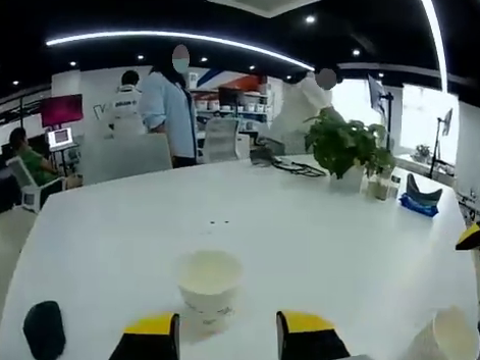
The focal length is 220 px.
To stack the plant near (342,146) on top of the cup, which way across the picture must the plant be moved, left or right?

left

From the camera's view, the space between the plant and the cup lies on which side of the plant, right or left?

left

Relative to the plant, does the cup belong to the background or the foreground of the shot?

the foreground

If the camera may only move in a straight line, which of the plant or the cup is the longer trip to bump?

the plant

